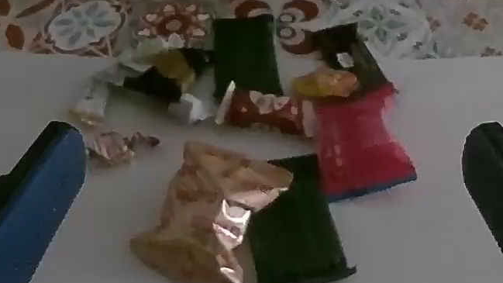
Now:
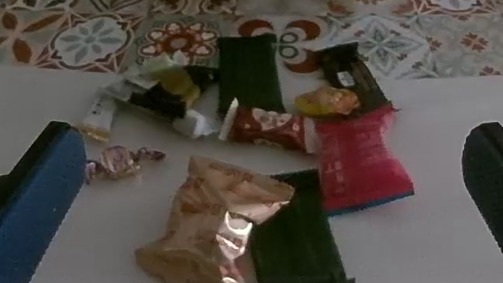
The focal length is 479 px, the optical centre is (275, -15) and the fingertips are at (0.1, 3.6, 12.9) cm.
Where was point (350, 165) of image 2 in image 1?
[349, 149]
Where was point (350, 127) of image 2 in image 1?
[350, 109]
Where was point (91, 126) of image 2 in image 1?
[85, 112]
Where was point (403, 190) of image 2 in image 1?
[404, 174]
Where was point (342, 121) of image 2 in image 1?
[342, 103]
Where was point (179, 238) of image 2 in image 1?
[175, 226]
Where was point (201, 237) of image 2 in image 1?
[198, 225]
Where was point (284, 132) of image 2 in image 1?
[281, 115]
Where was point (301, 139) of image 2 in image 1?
[299, 123]
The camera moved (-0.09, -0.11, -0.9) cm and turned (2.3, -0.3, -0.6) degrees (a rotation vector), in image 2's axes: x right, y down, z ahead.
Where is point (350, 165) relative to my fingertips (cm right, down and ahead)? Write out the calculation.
In image 1: (349, 149)
Lens distortion: too large to triangulate
Depth ≈ 27.5 cm
Right of the camera ≈ 4.6 cm
Down from the camera ≈ 11.0 cm
Offset = (right, down, depth) - fingertips = (4.6, 11.0, 27.5) - (0.1, 3.6, 12.9) = (4.5, 7.4, 14.6) cm
If I closed now, would that point be between the fingertips? no
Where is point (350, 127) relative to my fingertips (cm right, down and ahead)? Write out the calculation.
In image 1: (350, 109)
Lens distortion: small
With the camera's turn undone = (350, 109) rotated by (-2.3, 0.3, 0.6) degrees = (352, 131)
Disparity in y = 131 - 127 = 4 px, too small to triangulate
Depth ≈ 30.1 cm
Right of the camera ≈ 4.9 cm
Down from the camera ≈ 9.3 cm
Offset = (right, down, depth) - fingertips = (4.9, 9.3, 30.1) - (0.1, 3.6, 12.9) = (4.8, 5.7, 17.2) cm
If I closed now, would that point be between the fingertips? no
